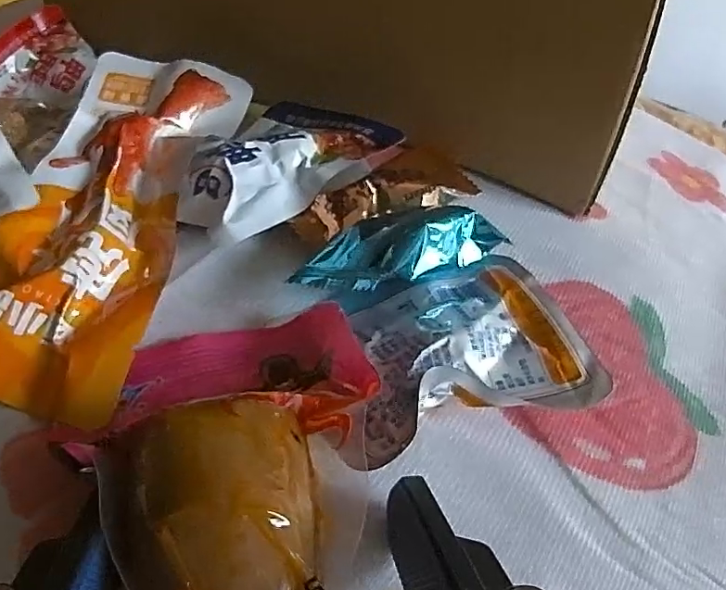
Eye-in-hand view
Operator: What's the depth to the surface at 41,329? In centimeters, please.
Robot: It's 13.3 centimeters away.
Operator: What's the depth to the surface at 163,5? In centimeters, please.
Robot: It's 23.3 centimeters away.
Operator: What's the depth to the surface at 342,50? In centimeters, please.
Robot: It's 21.8 centimeters away.
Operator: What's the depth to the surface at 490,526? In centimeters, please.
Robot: It's 12.3 centimeters away.
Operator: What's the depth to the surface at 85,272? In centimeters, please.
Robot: It's 14.3 centimeters away.
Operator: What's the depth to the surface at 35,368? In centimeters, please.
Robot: It's 12.8 centimeters away.
